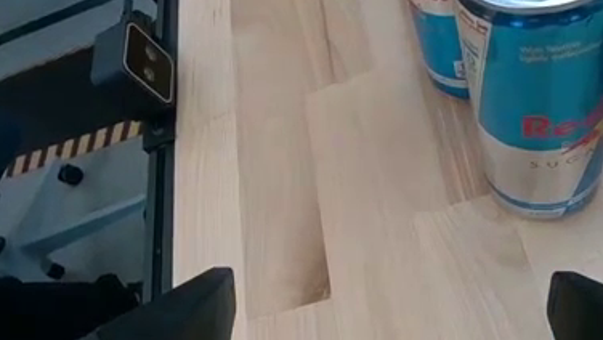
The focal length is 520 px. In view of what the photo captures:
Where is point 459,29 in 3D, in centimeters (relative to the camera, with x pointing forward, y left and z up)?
(15.7, -4.8, 4.3)

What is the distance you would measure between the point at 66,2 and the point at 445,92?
200.3 cm

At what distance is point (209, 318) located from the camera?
0.296 ft

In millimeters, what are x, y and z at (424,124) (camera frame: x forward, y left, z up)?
(280, -67, 25)

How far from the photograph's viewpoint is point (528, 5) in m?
0.132

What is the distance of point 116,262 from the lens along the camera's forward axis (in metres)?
1.307

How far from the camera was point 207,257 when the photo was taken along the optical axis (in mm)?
292

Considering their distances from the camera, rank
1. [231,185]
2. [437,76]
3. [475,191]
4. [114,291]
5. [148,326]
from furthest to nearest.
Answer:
[114,291]
[231,185]
[437,76]
[475,191]
[148,326]

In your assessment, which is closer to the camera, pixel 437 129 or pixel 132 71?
pixel 437 129

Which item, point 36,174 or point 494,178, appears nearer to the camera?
point 494,178

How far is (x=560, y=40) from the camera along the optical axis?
13.7 centimetres

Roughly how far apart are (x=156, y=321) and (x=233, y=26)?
32.6cm

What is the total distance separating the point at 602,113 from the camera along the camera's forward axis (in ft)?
0.551

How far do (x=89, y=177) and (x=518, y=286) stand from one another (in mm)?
1438

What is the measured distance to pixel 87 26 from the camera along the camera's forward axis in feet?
6.057

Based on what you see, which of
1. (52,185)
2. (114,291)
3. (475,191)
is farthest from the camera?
(52,185)

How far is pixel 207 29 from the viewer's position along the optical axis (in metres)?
0.388

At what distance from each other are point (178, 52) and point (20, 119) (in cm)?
157.3

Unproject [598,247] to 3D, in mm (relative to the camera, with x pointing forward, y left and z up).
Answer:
(216, -130, -34)

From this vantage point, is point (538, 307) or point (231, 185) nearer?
point (538, 307)

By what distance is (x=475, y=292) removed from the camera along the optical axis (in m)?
0.227

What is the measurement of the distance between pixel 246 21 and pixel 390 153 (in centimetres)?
16.1

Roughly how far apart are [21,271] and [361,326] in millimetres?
1290
